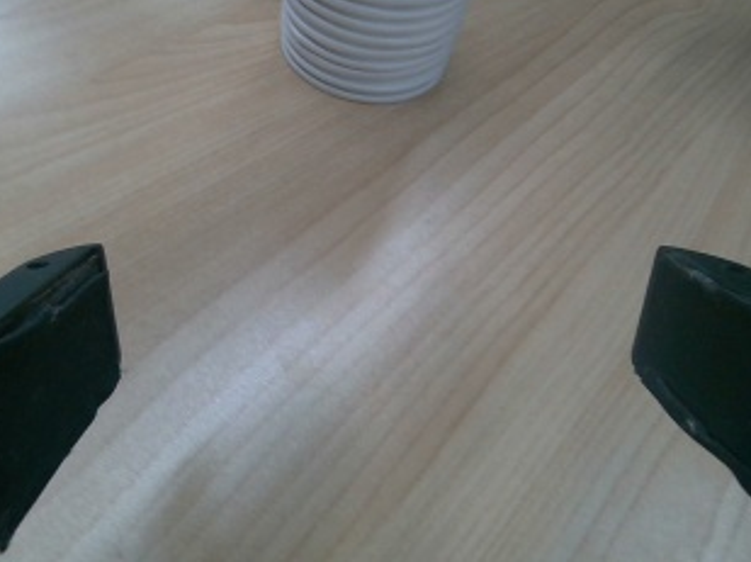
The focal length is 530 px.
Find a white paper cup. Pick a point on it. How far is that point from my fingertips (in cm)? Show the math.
Where the fingertips would meet: pixel (389, 279), depth ~ 11.2 cm
White paper cup: pixel (370, 27), depth ~ 18.6 cm
Forward = object depth - fingertip depth = 18.6 - 11.2 = 7.4 cm
Right of the fingertips ~ 0.0 cm
Down from the fingertips ~ -8.7 cm
Straight-line distance = sqrt(forward**2 + right**2 + down**2) = sqrt(7.4**2 + 0.0**2 + (-8.7)**2) = 11.4 cm
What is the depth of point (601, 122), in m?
0.224
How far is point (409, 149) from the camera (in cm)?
20.2
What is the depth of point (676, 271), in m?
0.079
